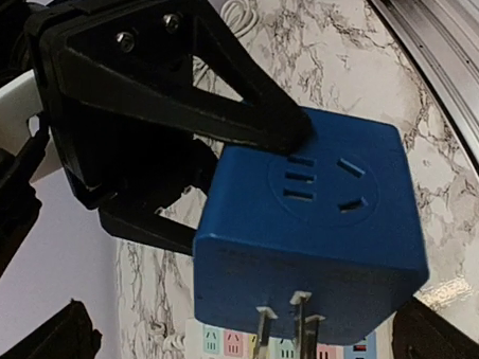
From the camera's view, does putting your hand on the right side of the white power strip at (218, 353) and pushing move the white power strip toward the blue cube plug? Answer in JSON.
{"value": "no"}
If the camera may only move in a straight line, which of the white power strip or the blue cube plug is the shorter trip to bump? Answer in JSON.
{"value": "the blue cube plug"}
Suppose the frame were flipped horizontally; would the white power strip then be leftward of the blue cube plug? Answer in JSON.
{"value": "no"}
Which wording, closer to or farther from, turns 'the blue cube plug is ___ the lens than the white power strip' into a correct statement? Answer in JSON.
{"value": "closer to"}
